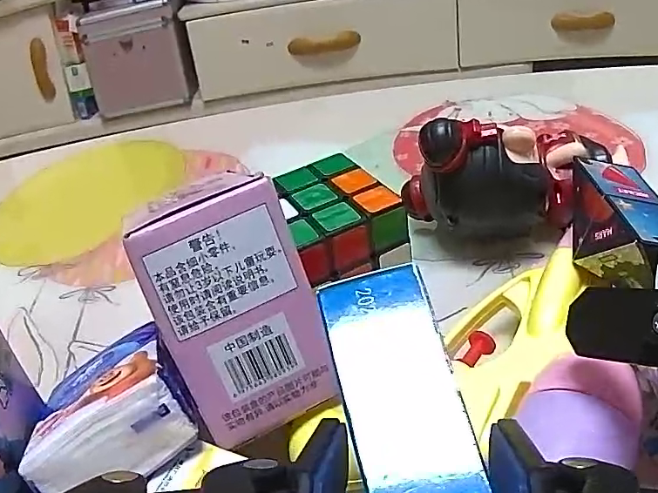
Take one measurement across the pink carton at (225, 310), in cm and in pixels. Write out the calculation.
Physical span ≈ 4.5 cm
Edges: (159, 335), (306, 280)
Span in pixels = sqrt((306 - 159)^2 + (335 - 280)^2) = 157 px
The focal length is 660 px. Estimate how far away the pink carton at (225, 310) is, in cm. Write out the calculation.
Depth = focal length * physical span / span in pixels = 660 * 4.5 / 157 = 18.9 cm
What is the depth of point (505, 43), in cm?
124.1
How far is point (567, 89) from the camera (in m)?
0.410
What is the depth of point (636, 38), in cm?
125.9
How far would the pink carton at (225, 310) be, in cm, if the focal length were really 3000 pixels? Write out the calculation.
Depth = focal length * physical span / span in pixels = 3000 * 4.5 / 157 = 86.0 cm
